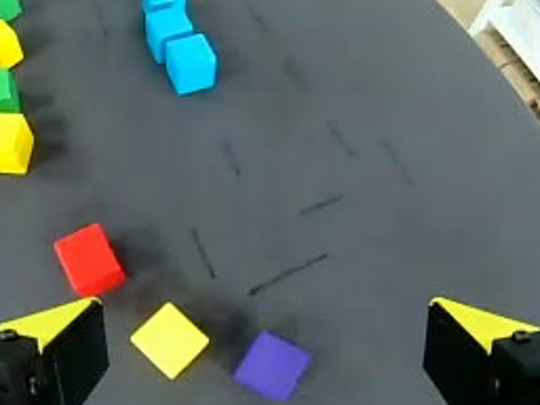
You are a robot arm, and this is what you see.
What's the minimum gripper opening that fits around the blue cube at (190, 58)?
37mm

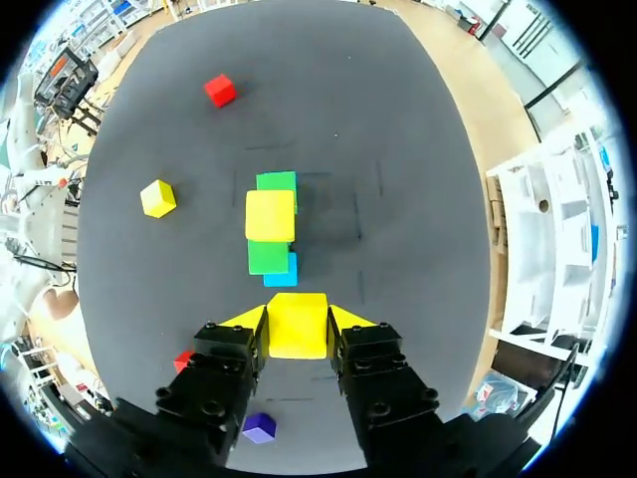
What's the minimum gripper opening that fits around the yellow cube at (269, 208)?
29mm

